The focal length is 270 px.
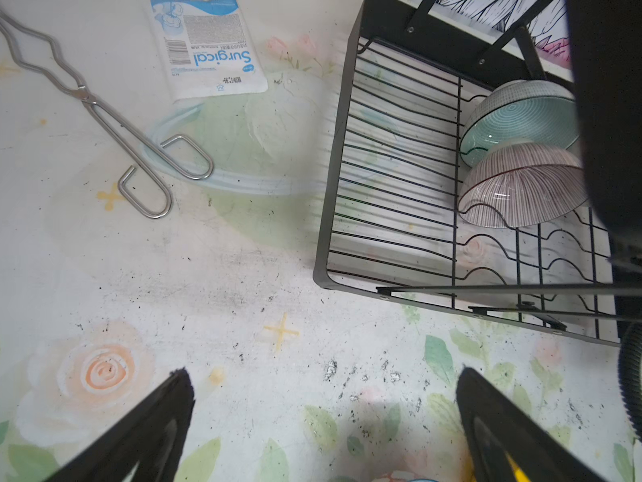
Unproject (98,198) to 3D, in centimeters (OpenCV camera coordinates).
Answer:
(-19.1, -3.4, 23.6)

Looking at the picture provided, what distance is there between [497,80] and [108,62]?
43.6cm

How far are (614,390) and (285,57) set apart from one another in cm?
57.1

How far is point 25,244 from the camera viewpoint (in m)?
0.219

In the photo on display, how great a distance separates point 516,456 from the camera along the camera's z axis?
7.0 cm

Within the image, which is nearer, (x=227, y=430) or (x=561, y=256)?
(x=227, y=430)

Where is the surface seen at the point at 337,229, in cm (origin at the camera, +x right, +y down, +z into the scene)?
(1.7, -1.1, 28.6)

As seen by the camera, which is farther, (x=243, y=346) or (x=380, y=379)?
(x=380, y=379)

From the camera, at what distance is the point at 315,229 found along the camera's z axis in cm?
28.1

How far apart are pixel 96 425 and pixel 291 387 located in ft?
0.487

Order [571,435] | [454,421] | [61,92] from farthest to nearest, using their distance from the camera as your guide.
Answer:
[571,435] → [454,421] → [61,92]

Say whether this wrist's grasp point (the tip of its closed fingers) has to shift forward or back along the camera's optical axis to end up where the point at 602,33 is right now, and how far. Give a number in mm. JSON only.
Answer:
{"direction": "back", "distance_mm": 43}

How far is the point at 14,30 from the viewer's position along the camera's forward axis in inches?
9.45

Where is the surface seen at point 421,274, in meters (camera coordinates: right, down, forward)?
(0.114, 0.035, 0.303)

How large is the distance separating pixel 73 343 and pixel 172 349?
0.070 meters

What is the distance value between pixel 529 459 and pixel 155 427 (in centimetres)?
9.6

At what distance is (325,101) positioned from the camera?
30.8 cm

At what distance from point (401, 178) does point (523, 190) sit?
13.8cm

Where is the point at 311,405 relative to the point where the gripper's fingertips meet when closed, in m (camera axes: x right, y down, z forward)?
(-0.010, 0.093, 0.158)

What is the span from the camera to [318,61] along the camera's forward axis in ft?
1.032

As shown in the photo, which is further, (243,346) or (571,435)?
(571,435)

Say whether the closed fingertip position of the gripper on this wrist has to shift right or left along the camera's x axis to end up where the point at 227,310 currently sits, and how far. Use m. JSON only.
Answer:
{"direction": "left", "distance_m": 0.086}

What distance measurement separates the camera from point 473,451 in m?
0.089

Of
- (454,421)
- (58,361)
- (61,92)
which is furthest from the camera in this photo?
(454,421)

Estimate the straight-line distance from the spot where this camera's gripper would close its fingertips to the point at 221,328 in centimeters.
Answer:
17.6

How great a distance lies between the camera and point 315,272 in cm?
24.6

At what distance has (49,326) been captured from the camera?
21.5 centimetres
